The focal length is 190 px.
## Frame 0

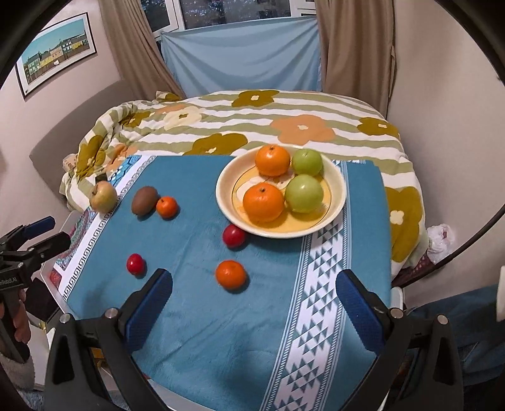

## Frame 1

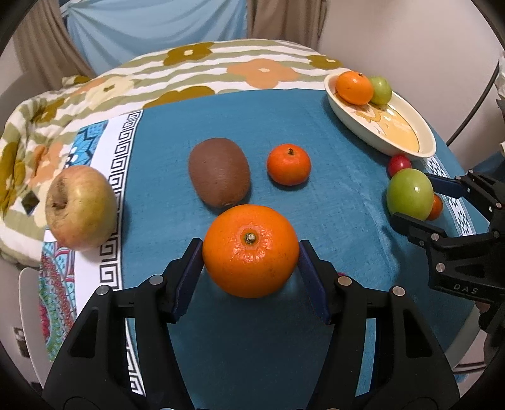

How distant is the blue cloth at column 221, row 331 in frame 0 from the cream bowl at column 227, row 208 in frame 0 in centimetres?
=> 16.6 cm
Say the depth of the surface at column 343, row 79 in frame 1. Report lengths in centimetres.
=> 22.6 cm
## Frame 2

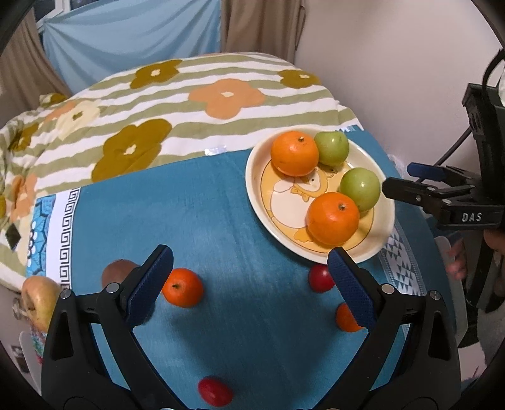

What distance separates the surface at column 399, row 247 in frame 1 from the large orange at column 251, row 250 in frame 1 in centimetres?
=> 15.3 cm
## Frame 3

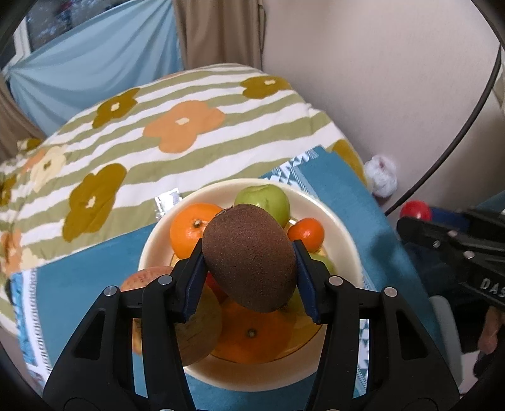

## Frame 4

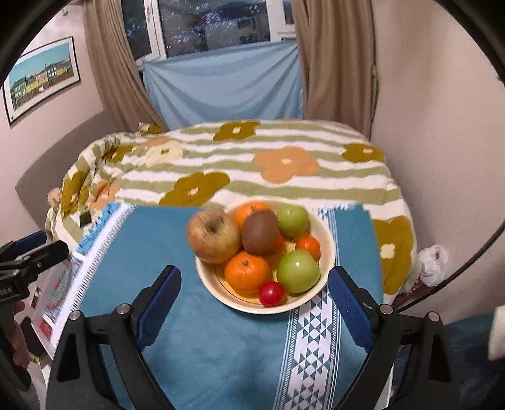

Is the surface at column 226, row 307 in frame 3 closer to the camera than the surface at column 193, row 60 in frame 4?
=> yep
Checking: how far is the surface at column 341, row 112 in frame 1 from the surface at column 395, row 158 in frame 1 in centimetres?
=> 8.5 cm
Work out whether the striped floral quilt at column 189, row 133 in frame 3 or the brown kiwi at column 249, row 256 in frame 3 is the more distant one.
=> the striped floral quilt
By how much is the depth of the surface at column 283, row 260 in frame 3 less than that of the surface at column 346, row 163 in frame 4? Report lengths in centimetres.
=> 66.0 cm
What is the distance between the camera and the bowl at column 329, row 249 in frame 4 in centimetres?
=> 25.9 cm
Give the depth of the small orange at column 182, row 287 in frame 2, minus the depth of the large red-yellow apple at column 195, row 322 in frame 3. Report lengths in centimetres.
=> 5.8 cm
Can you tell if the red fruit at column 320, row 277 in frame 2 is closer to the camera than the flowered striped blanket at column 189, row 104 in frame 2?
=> yep
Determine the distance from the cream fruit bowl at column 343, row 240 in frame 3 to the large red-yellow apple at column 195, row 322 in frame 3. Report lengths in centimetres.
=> 14.2 cm
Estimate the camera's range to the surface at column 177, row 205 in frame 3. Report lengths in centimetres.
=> 18.0 cm
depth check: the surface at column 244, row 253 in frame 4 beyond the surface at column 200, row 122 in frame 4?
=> nope
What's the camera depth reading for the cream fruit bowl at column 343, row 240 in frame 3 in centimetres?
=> 16.3 cm
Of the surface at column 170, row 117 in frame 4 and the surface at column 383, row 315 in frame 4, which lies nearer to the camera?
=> the surface at column 383, row 315 in frame 4
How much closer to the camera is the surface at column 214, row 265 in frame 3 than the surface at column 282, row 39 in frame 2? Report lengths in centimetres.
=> 95.3 cm
